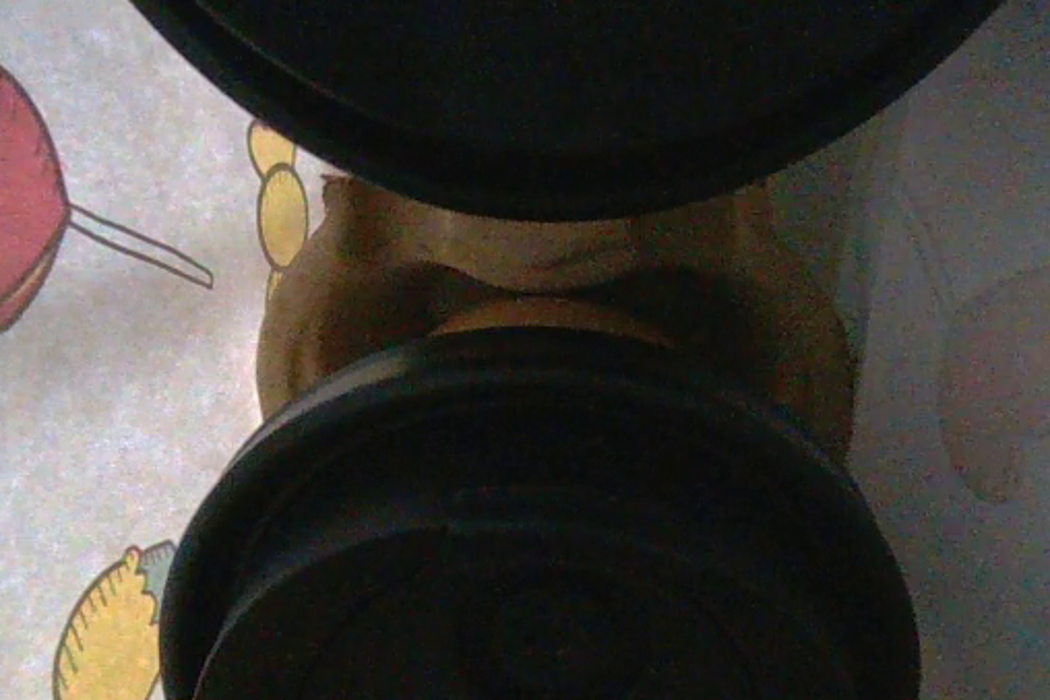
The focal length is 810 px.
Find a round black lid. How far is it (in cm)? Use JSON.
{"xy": [534, 620], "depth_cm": 7.3}
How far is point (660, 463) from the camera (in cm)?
7.5
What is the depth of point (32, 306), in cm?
9.7
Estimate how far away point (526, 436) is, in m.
0.076
